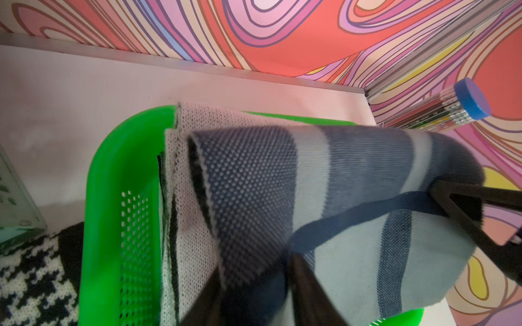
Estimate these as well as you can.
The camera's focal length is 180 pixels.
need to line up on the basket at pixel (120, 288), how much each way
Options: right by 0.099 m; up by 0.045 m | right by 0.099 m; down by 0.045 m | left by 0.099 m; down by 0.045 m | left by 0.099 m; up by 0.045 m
left by 0.099 m; down by 0.045 m

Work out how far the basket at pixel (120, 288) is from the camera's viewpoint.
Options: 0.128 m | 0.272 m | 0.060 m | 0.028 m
0.128 m

